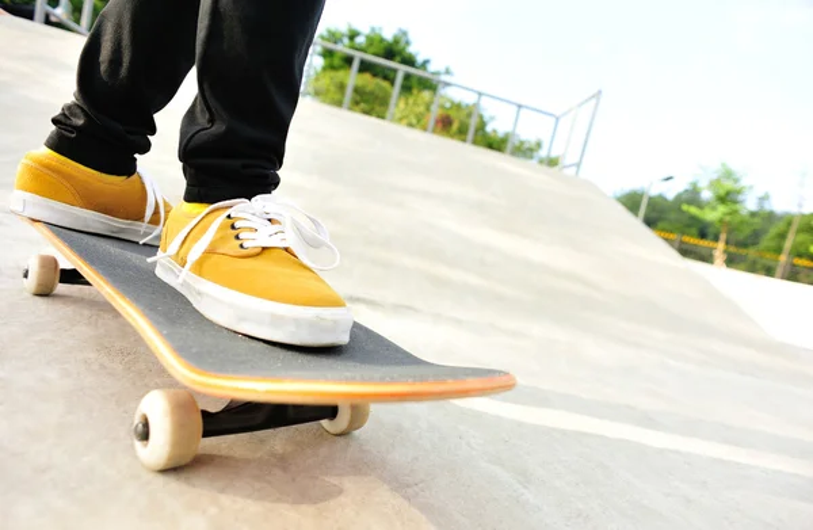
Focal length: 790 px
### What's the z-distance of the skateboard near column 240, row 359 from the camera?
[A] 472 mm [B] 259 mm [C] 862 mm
C

